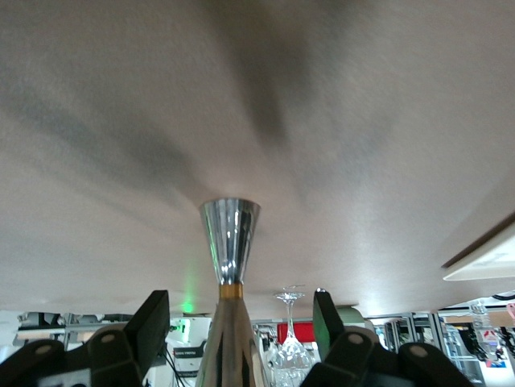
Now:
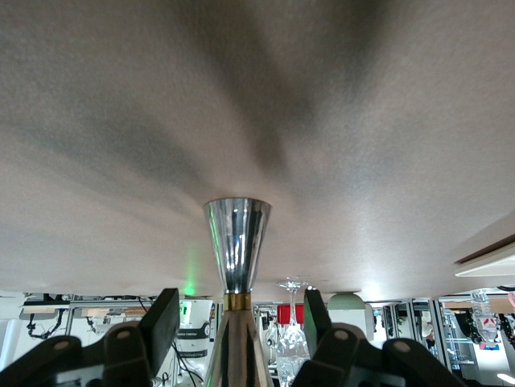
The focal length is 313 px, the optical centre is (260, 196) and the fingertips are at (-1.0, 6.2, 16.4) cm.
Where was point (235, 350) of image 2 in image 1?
[228, 337]
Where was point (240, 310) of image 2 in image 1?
[233, 299]
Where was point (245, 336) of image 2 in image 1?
[239, 323]
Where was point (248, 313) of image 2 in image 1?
[241, 303]
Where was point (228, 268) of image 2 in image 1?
[222, 261]
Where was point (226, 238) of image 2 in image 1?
[220, 234]
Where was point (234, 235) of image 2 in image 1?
[227, 231]
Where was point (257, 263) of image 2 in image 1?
[248, 257]
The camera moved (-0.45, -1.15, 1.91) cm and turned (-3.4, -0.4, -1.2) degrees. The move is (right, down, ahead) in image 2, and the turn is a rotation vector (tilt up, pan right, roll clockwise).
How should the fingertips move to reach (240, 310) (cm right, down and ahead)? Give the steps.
In image 1: (233, 299)
Lens distortion: small
Without the rotation = (233, 299) rotated by (3.4, 0.4, 1.2) degrees = (234, 278)
Disparity in y = 278 - 310 = -32 px
Pixels from centre = 278 - 196 = 82 px
Depth = (focal length · move down - pixels from centre · move ahead) / disparity = (313 · (-1.15) - 82 · 1.91) / (-32) = (-359.95 - 156.62) / (-32) = -516.57 / (-32) = 16.1 cm
Right of the camera = (x - centre x) · depth / focal length = (240 - 260) · 16.1 / 313 = -1.0 cm
Down from the camera = (y - centre y) · depth / focal length = (310 - 196) · 16.1 / 313 = 5.9 cm
From the fingertips = (right, down, depth) - fingertips = (-1.0, 5.9, 16.1) - (-1.0, 6.2, 16.4) = (0.0, -0.3, -0.3) cm
Between the fingers? yes
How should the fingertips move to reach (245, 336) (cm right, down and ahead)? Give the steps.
In image 1: (239, 323)
Lens distortion: small
Without the rotation = (239, 323) rotated by (3.4, 0.4, 1.2) degrees = (239, 301)
Disparity in y = 301 - 336 = -35 px
Pixels from centre = 301 - 196 = 105 px
Depth = (focal length · move down - pixels from centre · move ahead) / disparity = (313 · (-1.15) - 105 · 1.91) / (-35) = (-359.95 - 200.55) / (-35) = -560.5 / (-35) = 16.0 cm
Right of the camera = (x - centre x) · depth / focal length = (245 - 260) · 16.0 / 313 = -0.8 cm
Down from the camera = (y - centre y) · depth / focal length = (336 - 196) · 16.0 / 313 = 7.2 cm
From the fingertips = (right, down, depth) - fingertips = (-0.8, 7.2, 16.0) - (-1.0, 6.2, 16.4) = (0.2, 1.0, -0.4) cm
Between the fingers? yes
